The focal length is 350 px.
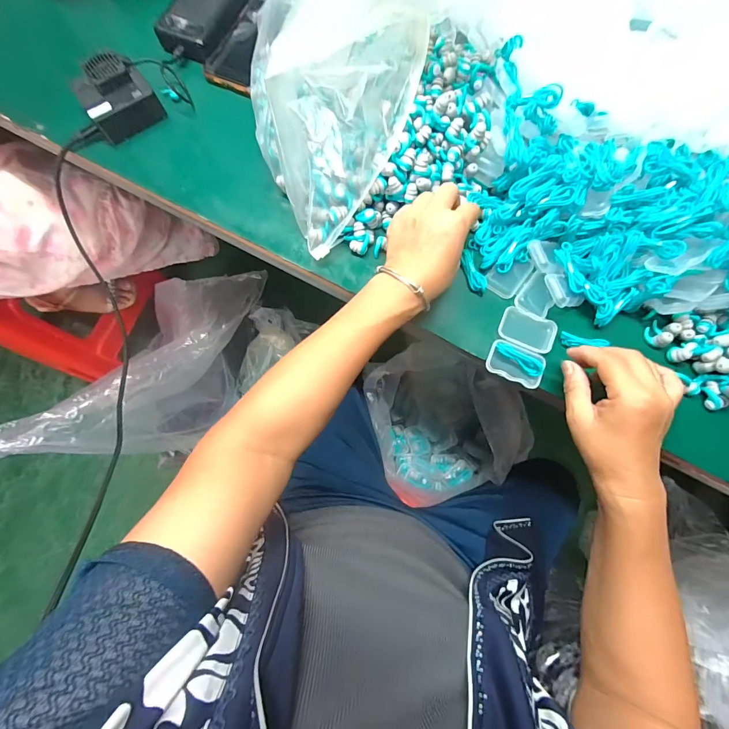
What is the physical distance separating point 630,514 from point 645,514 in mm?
11

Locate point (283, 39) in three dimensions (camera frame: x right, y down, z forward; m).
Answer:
(-0.067, -0.270, 0.292)

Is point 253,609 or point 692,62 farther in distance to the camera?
point 692,62

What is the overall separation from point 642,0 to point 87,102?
716 mm

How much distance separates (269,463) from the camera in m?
0.278

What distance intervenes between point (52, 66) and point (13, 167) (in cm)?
18.6

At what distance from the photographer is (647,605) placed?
27.5cm

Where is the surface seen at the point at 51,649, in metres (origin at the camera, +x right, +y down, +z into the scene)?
(-0.138, 0.126, 0.155)

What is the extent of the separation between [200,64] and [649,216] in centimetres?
54.9

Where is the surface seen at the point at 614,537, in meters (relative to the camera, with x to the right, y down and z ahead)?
(0.204, 0.141, 0.286)

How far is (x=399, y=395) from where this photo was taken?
69.0 centimetres

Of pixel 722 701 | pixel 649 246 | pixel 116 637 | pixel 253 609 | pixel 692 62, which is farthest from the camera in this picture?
pixel 722 701

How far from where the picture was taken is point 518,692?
0.730 feet

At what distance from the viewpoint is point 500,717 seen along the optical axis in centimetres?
20.9

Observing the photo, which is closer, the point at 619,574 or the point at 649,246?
the point at 619,574

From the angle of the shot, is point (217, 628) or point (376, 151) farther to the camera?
point (376, 151)

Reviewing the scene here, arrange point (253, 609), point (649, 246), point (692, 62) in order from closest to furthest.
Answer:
point (253, 609), point (649, 246), point (692, 62)

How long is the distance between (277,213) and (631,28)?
51.7 centimetres

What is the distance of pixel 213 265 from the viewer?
1.106 metres

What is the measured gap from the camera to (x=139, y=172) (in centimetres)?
41.5

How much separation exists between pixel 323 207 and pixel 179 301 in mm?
546

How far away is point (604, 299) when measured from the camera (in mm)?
351

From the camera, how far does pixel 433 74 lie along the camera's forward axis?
35.8 centimetres
